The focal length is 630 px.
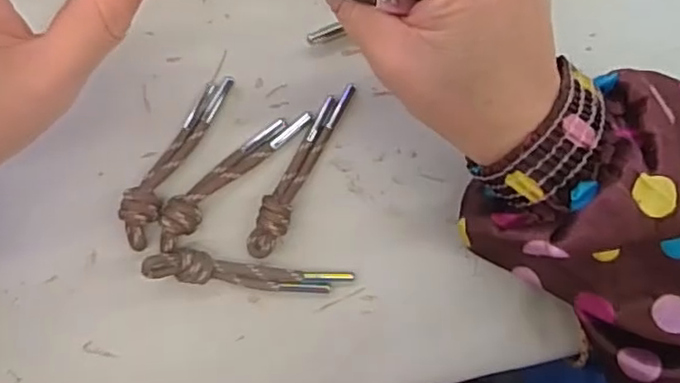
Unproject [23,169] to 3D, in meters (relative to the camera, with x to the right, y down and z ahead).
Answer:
(-0.140, -0.010, 0.283)

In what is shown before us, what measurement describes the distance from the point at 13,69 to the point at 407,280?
7.47 inches

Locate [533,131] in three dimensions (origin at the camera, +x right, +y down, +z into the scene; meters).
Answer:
(0.072, -0.022, 0.233)

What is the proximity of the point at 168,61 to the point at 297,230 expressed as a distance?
99 mm

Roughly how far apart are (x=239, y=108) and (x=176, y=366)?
12.2 cm

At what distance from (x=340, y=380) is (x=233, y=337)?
0.175 ft

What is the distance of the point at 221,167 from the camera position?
11.54 inches

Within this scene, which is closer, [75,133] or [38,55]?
[38,55]

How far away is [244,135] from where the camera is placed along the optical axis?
30.1 centimetres

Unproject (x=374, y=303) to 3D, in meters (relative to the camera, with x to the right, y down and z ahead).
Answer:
(0.017, 0.053, 0.302)

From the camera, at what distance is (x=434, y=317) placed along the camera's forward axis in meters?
0.304

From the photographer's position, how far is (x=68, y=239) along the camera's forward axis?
286mm

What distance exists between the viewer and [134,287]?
289mm

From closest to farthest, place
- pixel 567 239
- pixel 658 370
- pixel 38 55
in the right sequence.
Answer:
pixel 38 55 → pixel 567 239 → pixel 658 370

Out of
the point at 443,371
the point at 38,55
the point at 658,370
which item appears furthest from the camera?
the point at 443,371

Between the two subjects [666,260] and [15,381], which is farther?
[15,381]

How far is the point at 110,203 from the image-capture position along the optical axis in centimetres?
28.9

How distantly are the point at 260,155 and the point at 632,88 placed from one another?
0.532ft

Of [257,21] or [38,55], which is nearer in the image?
[38,55]

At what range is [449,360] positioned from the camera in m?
0.301

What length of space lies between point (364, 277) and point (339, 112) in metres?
0.080

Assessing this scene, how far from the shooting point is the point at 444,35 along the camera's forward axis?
0.210 meters

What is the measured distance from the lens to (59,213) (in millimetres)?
285
